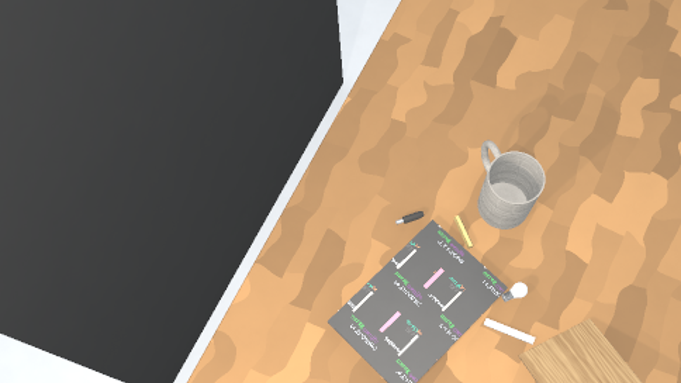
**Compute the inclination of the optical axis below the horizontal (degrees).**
67

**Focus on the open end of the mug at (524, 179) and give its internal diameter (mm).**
69

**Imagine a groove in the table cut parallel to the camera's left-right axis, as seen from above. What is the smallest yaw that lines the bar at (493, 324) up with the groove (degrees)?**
24

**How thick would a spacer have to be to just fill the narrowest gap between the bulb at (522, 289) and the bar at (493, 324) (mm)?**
29

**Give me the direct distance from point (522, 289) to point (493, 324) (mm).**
60

